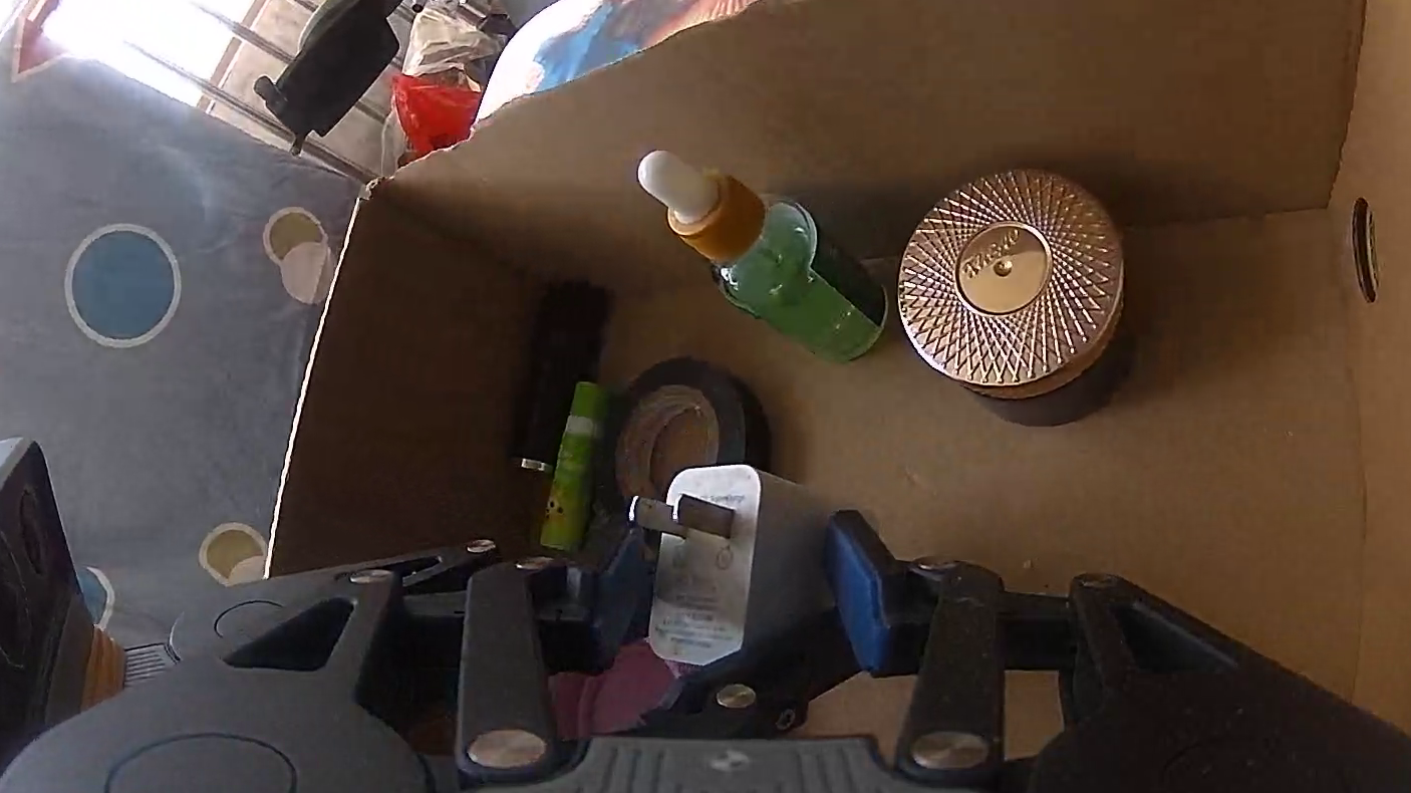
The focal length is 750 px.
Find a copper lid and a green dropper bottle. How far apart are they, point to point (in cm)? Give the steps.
Copper lid: at (1011, 277), depth ≈ 17.2 cm
Green dropper bottle: at (777, 268), depth ≈ 20.2 cm
Difference in the image plane ≈ 5.5 cm
Depth difference = 20.2 − 17.2 = 3.0 cm
Distance = √(difference in the image plane² + depth difference²) = √(5.5² + 3.0²) = 6.3 cm
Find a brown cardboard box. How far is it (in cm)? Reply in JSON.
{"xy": [1307, 459], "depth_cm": 15.1}
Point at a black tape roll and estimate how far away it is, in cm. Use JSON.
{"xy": [681, 414], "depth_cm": 26.3}
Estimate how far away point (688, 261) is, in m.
0.274
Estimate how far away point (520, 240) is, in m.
0.279
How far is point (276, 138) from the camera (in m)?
1.276
